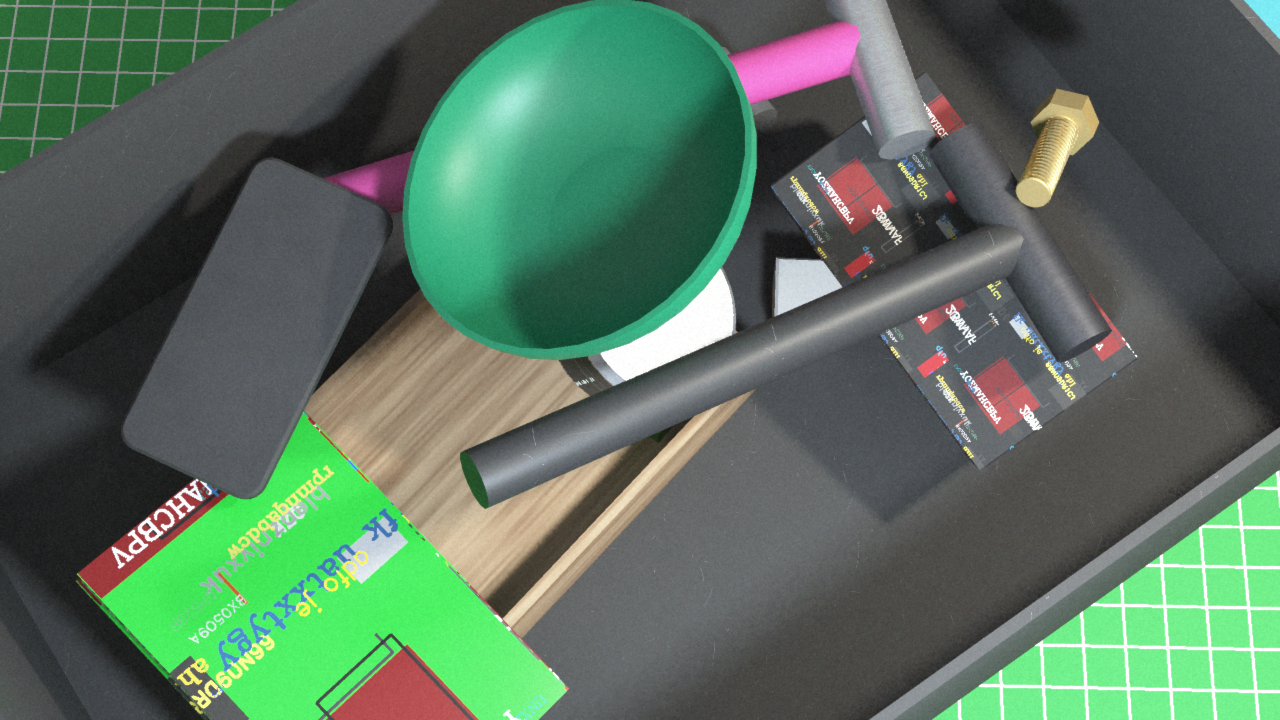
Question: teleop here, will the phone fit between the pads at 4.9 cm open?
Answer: No

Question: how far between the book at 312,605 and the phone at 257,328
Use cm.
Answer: 12.6 cm

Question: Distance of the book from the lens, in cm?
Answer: 83.0 cm

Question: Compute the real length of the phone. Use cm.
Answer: 14.5 cm

